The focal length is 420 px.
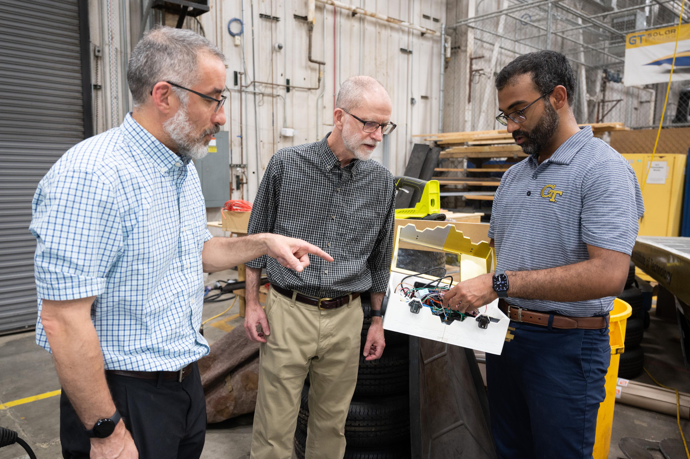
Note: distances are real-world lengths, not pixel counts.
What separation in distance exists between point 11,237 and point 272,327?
13.5 ft

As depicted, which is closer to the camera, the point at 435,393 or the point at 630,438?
the point at 435,393

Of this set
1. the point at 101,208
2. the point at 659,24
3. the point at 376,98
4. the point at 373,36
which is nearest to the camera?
the point at 101,208

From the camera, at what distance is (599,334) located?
1.60 metres

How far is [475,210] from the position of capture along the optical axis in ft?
26.3

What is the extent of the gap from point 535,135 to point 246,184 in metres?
5.43

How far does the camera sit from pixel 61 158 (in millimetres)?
1034

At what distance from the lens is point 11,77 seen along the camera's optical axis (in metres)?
4.34

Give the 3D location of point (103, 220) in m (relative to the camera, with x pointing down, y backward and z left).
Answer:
(-0.02, -1.04, 0.59)

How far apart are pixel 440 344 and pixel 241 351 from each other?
1434 millimetres

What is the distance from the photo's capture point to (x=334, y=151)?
2.04m

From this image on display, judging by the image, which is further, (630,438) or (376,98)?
(630,438)

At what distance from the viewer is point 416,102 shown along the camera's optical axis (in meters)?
8.88

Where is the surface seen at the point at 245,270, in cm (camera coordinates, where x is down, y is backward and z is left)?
(42, -436, 102)

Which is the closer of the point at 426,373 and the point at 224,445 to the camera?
the point at 426,373

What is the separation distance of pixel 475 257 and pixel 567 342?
1.84ft

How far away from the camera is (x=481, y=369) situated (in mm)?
3082

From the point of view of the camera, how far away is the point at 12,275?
4.55 meters

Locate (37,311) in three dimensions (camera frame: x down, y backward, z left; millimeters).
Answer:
(862, -4449, 3229)

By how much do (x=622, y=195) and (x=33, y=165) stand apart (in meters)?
5.36

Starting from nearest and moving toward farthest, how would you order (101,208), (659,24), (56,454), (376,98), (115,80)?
(101,208) < (376,98) < (56,454) < (115,80) < (659,24)

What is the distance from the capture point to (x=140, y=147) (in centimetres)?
121

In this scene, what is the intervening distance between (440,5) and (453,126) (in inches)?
99.4
